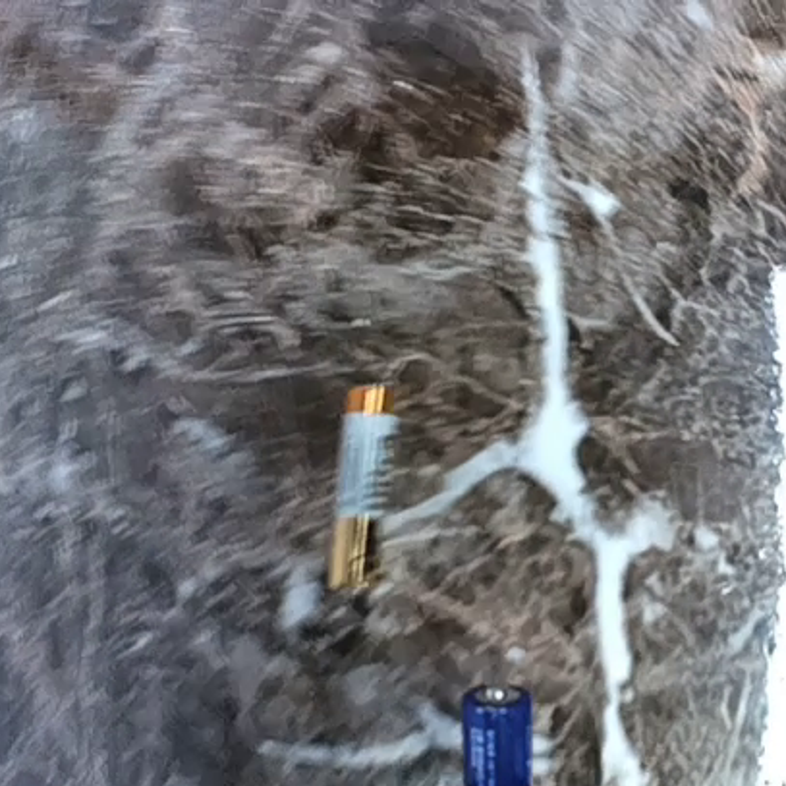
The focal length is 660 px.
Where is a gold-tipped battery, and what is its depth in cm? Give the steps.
Pixel: (371, 423)
Endpoints: (350, 590), (374, 385)
Span in the image = √((374 − 350)² + (590 − 385)²) = 206 px
Real span ≈ 4.4 cm
Depth = focal length × real span / span in the image = 660 × 4.4 / 206 = 14.1 cm
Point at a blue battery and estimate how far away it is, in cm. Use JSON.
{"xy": [495, 709], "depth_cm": 8.9}
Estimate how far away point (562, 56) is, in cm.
14.4
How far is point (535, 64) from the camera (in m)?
0.145
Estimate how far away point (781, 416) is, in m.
0.133
